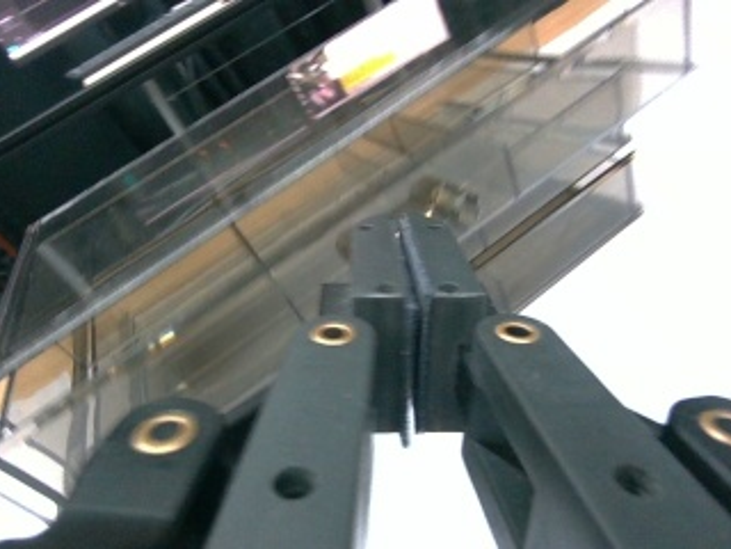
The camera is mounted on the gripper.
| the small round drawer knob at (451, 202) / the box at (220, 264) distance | 8.1cm |
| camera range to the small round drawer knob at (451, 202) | 17.4cm |
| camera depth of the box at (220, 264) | 14.5cm |
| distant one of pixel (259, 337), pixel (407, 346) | Pixel (259, 337) |
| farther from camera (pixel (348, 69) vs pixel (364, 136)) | Pixel (348, 69) |
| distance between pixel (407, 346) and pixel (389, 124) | 8.9cm |
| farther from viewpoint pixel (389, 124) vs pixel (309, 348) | Pixel (389, 124) |
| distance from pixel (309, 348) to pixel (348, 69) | 22.3cm |
